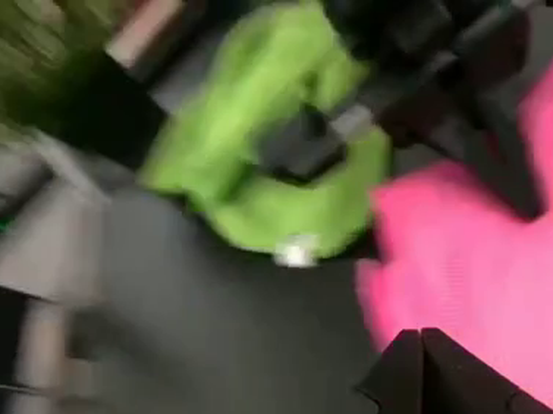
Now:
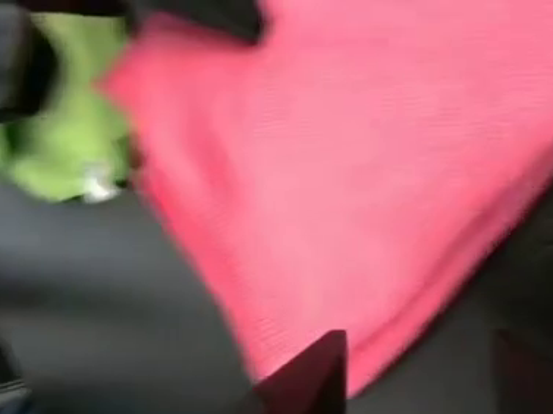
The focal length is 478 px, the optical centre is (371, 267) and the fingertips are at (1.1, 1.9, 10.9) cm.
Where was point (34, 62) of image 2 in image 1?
[335, 157]
